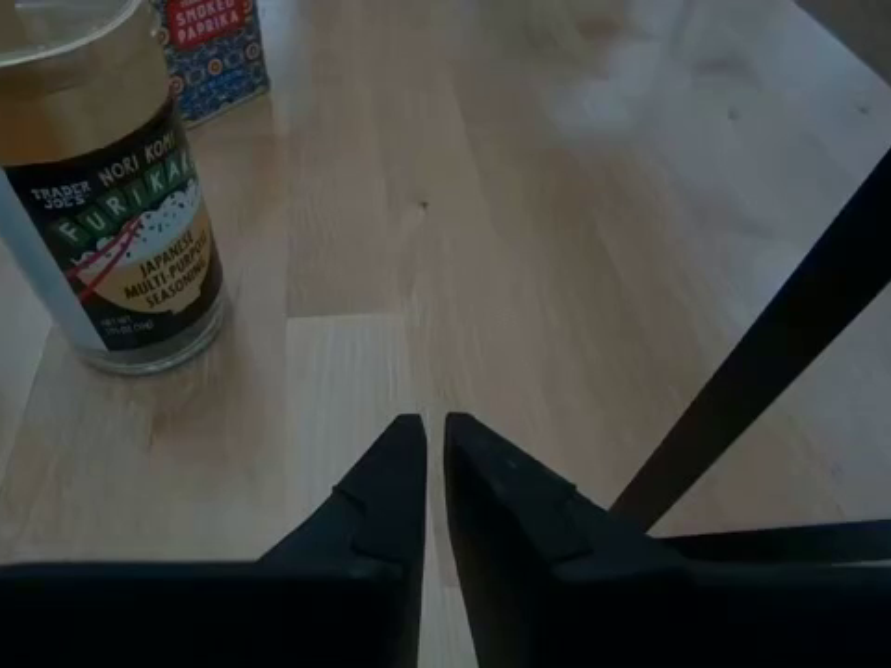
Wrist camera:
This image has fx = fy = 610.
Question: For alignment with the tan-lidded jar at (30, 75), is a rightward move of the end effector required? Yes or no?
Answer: No.

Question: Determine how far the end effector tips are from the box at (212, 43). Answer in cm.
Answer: 25.4

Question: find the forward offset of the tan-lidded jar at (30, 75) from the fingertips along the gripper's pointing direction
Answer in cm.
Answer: 4.5

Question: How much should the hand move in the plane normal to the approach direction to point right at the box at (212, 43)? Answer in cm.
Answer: left 8.9 and up 8.6

